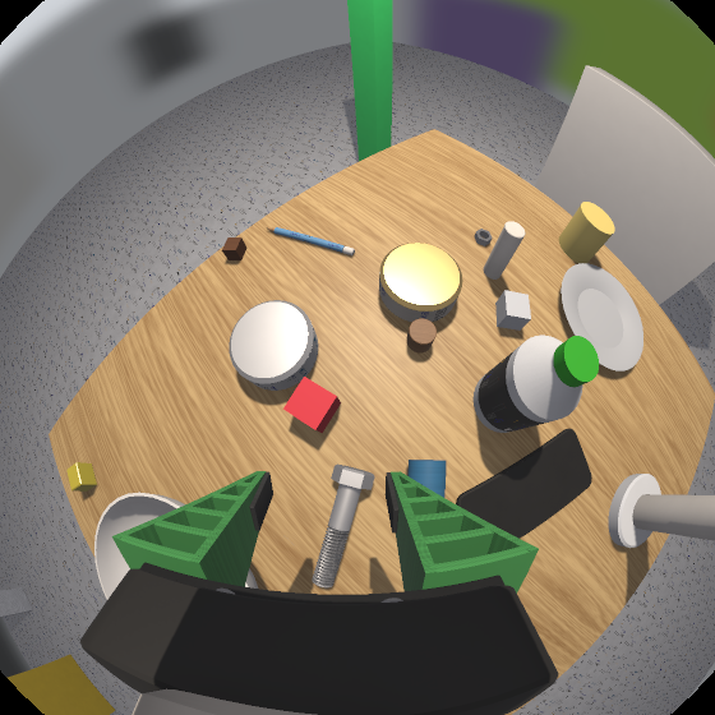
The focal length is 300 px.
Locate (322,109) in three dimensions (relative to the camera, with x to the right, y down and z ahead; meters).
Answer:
(-0.296, -2.096, 1.867)

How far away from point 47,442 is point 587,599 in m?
2.369

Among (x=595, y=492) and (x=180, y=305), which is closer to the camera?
(x=595, y=492)

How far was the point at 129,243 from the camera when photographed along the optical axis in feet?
4.856

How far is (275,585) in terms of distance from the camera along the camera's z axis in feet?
0.719

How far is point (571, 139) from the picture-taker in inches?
27.58

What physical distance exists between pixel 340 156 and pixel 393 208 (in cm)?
163.4

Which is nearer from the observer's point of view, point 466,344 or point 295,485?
point 295,485

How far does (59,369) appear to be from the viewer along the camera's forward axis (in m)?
1.207

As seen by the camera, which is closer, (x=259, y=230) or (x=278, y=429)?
(x=278, y=429)

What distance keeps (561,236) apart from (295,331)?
0.380 m

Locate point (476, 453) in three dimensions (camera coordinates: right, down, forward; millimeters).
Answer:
(112, 91, 253)

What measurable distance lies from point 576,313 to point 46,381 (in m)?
2.526

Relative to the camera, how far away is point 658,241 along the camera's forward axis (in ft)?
2.147

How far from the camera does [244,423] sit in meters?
0.274

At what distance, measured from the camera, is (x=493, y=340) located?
289 mm

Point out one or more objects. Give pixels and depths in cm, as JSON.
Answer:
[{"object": "phone", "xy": [531, 487], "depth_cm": 23.0}, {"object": "bolt", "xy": [340, 521], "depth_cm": 21.8}, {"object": "block", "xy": [313, 405], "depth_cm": 24.3}, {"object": "cylinder", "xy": [420, 335], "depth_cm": 26.9}, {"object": "bottle", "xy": [535, 383], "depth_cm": 17.0}, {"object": "can", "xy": [273, 345], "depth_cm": 26.2}]

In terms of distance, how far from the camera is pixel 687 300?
1.139m
